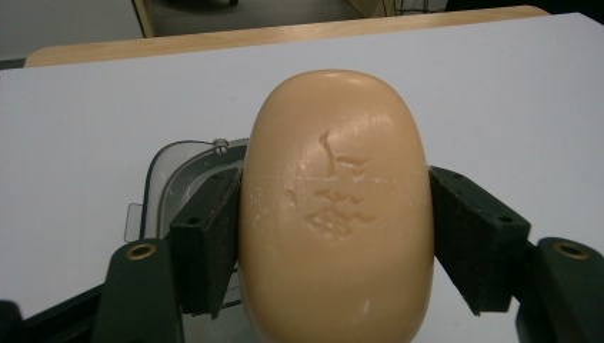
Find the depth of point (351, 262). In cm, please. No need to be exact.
The depth is 7 centimeters.
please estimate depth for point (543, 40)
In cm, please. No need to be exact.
Its depth is about 44 centimeters.
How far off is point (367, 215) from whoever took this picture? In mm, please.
78 millimeters or so.
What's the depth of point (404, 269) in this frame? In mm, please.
It's about 76 millimeters away.
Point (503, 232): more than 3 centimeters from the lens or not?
yes
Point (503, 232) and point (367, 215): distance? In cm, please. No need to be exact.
Estimated: 3 centimeters.
